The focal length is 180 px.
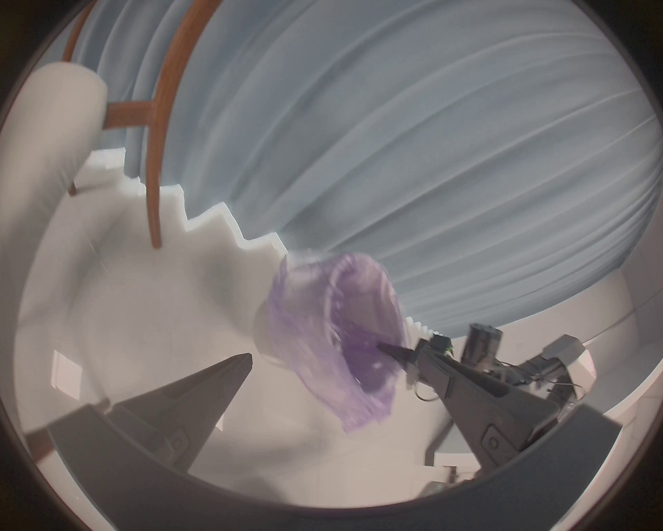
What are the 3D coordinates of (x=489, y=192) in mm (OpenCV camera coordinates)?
(429, -198, 366)

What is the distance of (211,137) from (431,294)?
1.156 metres

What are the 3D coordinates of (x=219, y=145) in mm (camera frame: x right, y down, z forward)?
(-253, -271, 315)

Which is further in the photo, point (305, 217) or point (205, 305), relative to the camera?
point (305, 217)

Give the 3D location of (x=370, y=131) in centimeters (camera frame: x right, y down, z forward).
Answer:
(7.5, -26.1, 29.3)

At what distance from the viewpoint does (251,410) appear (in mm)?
385

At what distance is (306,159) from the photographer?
352mm

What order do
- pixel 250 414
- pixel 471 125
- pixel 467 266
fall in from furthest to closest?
pixel 467 266 > pixel 250 414 > pixel 471 125

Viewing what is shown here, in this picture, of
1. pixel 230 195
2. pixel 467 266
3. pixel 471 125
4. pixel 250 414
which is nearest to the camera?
pixel 471 125

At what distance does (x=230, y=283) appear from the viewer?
49.0 cm

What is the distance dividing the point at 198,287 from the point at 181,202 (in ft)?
0.909

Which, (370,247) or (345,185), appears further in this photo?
(370,247)

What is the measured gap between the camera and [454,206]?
0.427 m

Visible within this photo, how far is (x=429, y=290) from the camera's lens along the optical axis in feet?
2.993

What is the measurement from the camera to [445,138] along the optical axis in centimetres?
29.8

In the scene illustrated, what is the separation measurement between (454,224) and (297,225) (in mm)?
495

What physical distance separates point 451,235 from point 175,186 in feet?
3.081

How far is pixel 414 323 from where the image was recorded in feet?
4.560

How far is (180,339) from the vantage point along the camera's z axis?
1.104ft

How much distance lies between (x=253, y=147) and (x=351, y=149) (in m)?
0.247

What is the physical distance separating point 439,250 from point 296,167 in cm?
56.9

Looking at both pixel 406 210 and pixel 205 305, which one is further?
pixel 406 210

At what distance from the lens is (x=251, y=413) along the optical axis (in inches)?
14.99
